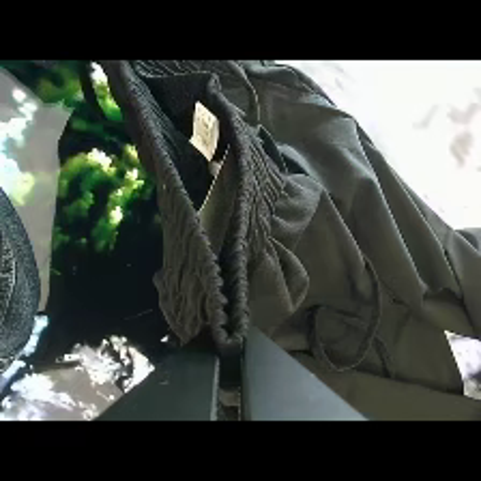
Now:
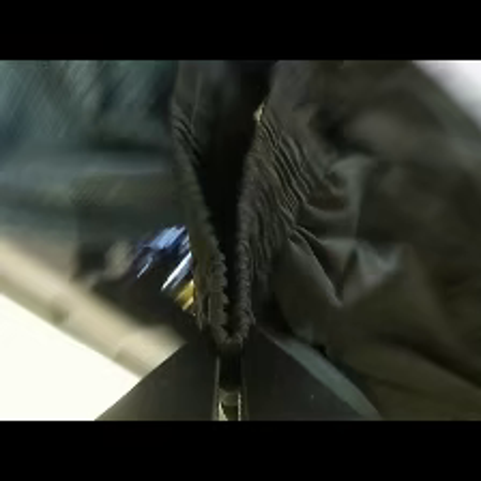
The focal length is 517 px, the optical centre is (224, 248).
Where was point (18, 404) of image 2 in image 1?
out of view
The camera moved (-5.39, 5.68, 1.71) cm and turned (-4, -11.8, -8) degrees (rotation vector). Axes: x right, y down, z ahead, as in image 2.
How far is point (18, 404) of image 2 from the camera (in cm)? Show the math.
Match in image 1: out of view, so can't triangulate
Depth by eye: about 31.3 cm
